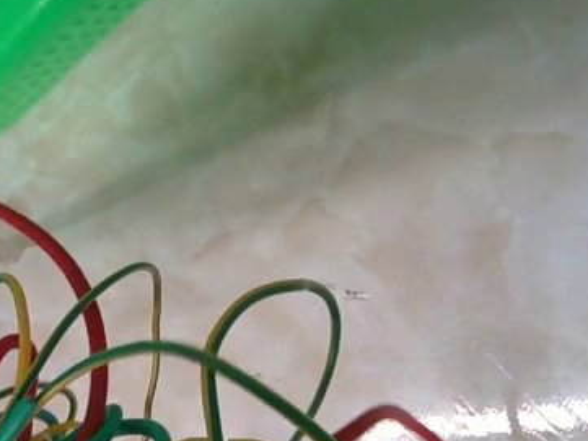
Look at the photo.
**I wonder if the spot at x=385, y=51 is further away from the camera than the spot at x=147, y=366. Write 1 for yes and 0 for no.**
0

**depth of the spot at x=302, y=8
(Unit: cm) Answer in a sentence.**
The spot at x=302, y=8 lies at roughly 18.5 centimeters from the camera.

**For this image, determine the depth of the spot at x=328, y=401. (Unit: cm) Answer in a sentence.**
The camera sees the spot at x=328, y=401 at a depth of 21.4 centimeters.

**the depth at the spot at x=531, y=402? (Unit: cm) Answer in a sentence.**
The range from the camera to the spot at x=531, y=402 is 18.1 centimeters.

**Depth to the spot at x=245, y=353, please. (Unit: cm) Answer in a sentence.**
The camera's distance to the spot at x=245, y=353 comes out to 22.7 centimeters.

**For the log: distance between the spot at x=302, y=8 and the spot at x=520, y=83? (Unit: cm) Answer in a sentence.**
The spot at x=520, y=83 lies at a distance from the spot at x=302, y=8 of about 6.3 centimeters.

